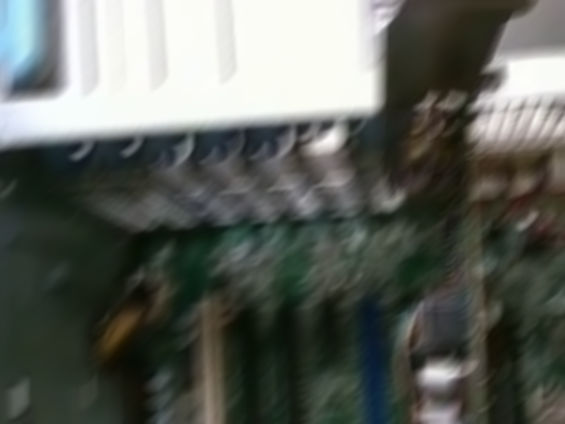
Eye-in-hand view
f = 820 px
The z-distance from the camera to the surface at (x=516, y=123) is 0.34 m.
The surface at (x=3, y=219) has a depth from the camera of 0.31 m.
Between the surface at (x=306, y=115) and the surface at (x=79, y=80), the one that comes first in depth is the surface at (x=306, y=115).
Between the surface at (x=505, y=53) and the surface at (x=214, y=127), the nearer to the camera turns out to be the surface at (x=214, y=127).
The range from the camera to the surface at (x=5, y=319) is 0.30 m.
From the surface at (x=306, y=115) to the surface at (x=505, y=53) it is 0.20 m.
